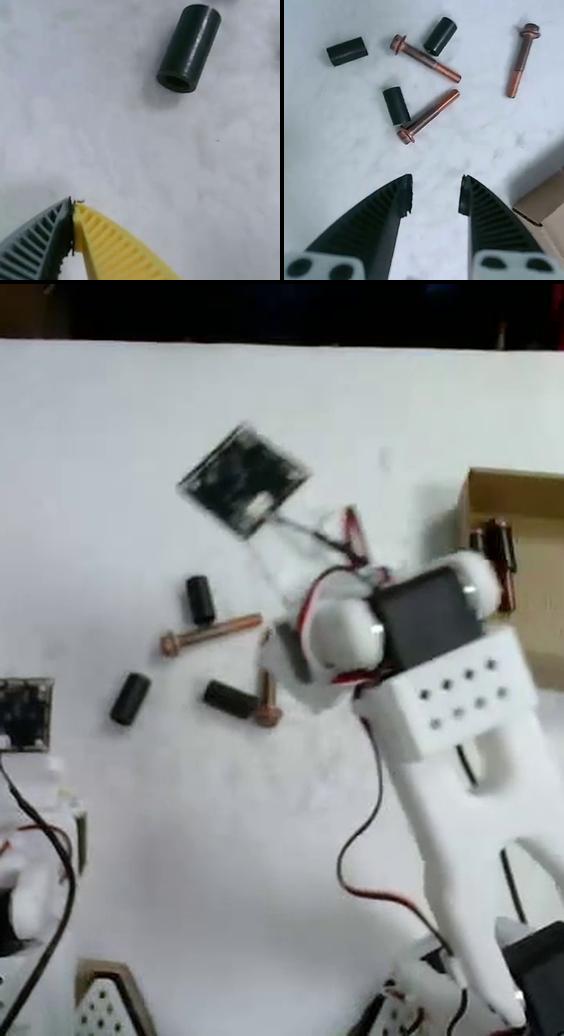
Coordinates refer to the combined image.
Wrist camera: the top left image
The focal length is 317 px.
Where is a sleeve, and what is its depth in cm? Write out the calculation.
Pixel: (189, 49)
Edge pixels: (170, 40), (208, 55)
Apparent size = sqrt((208 - 170)^2 + (55 - 40)^2) = 41 px
Physical size ≈ 1.7 cm
Distance from the camera = focal length * physical size / apparent size = 317 * 1.7 / 41 = 13.1 cm
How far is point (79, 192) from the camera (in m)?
0.142
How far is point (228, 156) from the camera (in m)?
0.142
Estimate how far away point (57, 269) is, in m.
0.104
